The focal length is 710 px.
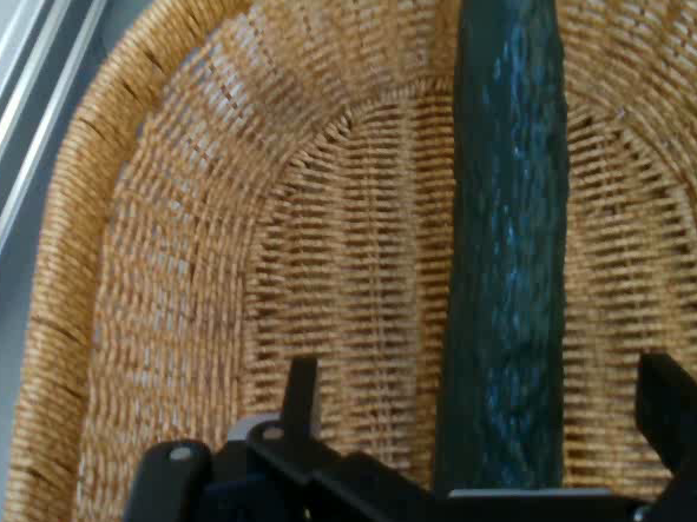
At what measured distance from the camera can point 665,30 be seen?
271mm

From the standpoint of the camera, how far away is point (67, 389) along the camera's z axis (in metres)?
0.23

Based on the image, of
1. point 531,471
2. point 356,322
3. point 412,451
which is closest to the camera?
point 531,471

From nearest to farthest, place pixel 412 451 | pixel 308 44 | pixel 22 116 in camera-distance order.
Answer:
pixel 412 451, pixel 308 44, pixel 22 116

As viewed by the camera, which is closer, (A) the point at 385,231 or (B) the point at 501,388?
(B) the point at 501,388

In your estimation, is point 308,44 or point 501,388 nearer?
point 501,388

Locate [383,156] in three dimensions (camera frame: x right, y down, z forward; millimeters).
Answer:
(15, -45, 302)

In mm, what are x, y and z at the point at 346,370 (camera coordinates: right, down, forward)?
(-1, 41, 269)

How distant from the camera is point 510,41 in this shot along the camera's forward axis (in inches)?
8.71

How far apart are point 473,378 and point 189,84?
0.529ft

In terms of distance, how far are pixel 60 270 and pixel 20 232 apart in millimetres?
241

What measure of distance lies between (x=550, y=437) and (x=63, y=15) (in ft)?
1.32

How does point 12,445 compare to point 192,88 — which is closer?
point 12,445

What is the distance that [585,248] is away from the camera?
0.877 ft

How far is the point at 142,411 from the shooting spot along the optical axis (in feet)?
0.81

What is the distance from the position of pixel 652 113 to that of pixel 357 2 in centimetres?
12.6

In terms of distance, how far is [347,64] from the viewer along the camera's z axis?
30.9 centimetres

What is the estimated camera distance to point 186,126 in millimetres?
285

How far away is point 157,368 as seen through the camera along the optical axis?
0.26 meters

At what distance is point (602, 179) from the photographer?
0.28 m

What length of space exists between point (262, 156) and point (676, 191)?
16.3 centimetres

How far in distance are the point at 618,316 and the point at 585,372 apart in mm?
24

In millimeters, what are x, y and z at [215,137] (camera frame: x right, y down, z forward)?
(-55, -51, 293)
